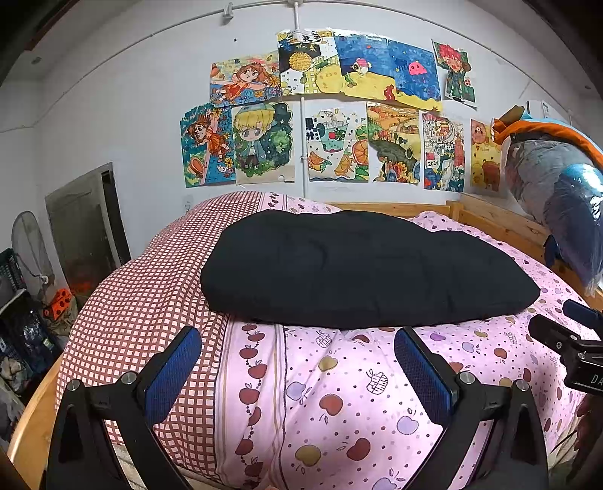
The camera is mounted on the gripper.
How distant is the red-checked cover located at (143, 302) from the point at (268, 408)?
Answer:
21.3 cm.
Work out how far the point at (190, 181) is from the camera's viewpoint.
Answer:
94.3 cm.
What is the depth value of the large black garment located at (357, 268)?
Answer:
25.4 cm.
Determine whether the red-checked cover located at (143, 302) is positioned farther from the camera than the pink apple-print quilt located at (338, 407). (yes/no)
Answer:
Yes.
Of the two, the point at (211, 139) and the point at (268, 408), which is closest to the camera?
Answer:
The point at (268, 408).
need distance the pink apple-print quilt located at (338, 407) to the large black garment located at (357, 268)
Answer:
14.9 cm.
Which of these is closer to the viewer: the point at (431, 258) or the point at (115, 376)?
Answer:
The point at (115, 376).
